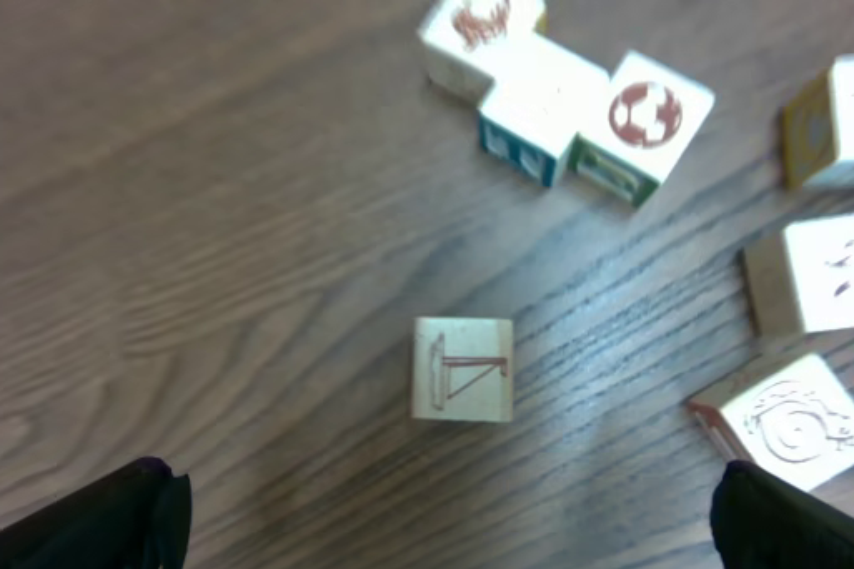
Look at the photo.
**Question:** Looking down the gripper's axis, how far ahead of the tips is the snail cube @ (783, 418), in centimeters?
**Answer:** Close to 4.6cm.

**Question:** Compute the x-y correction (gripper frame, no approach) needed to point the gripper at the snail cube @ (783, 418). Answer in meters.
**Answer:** The gripper should go 0.096m right and 0.020m down.

